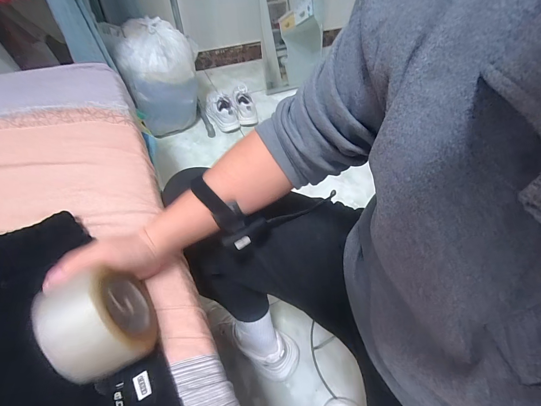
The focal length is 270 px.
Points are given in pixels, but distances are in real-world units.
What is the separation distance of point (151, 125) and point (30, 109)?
2.145ft

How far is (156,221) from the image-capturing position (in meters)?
0.338

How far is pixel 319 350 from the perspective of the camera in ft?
2.382

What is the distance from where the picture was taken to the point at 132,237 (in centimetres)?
33.5

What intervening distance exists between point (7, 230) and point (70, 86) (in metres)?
0.356

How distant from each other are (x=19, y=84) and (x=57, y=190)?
1.153 ft

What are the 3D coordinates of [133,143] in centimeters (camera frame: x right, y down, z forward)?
(-25.1, -10.8, 49.2)

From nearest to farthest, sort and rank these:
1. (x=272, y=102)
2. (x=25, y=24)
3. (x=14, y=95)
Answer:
(x=14, y=95) → (x=25, y=24) → (x=272, y=102)

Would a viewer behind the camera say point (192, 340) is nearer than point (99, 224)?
Yes

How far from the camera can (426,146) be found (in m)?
0.164

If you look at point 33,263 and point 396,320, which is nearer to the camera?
point 396,320

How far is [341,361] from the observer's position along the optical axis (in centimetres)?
71.8

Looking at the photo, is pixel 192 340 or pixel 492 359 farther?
pixel 192 340

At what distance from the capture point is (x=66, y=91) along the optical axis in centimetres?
54.7

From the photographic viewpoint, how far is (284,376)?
0.664m

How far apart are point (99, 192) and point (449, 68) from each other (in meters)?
0.453

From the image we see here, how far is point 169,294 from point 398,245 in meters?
0.310

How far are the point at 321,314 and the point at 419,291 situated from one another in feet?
0.927

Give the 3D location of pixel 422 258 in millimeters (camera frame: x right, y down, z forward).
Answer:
(100, 36, 176)

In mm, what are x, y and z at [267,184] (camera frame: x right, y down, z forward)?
(-3, -23, 342)

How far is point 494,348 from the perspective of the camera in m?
0.161

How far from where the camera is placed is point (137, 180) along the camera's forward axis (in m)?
0.449

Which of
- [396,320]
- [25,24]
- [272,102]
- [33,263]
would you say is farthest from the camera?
[272,102]
